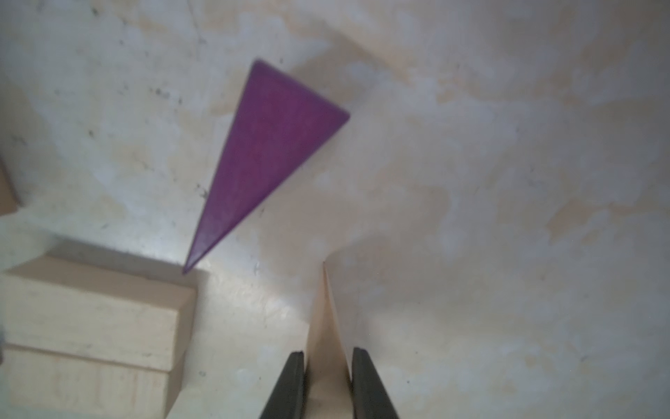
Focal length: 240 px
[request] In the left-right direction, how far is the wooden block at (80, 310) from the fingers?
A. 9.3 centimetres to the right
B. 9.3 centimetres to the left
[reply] B
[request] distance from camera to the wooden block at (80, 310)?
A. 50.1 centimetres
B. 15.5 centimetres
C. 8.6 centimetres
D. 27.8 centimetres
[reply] C
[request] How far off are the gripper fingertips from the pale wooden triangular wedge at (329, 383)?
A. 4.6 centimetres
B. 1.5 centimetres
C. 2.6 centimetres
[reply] B
